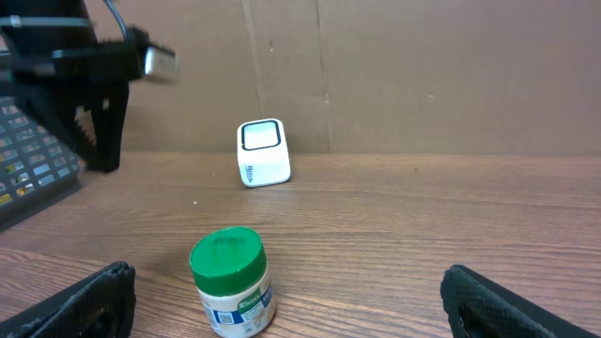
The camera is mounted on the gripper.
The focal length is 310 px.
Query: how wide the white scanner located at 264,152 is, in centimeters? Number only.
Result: 9.0
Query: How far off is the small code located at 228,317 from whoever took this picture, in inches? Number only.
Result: 10.1
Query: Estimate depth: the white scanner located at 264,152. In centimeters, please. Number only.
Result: 53.9
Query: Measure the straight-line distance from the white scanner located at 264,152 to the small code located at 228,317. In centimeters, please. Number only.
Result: 32.2
